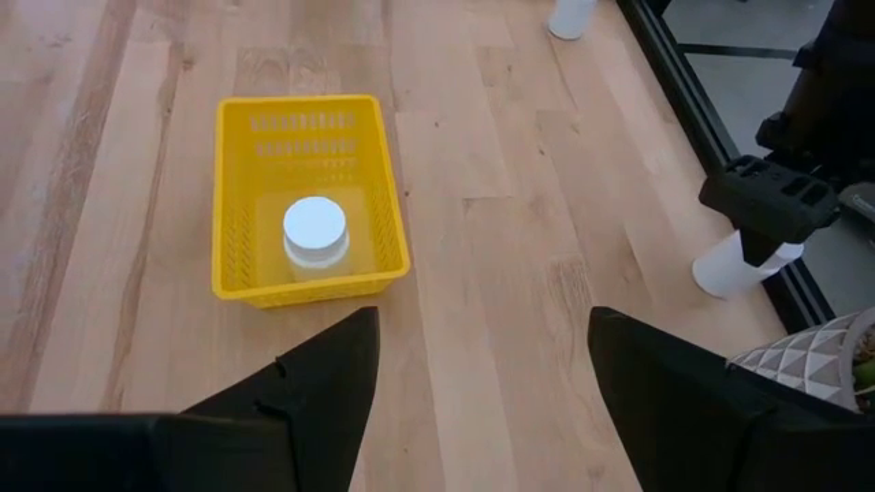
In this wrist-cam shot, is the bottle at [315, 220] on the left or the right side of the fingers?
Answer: left
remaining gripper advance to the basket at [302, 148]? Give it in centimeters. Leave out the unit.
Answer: 25.4
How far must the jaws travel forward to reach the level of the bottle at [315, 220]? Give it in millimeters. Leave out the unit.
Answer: 150
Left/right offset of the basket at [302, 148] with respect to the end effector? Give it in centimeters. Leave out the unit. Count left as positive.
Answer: +11.7
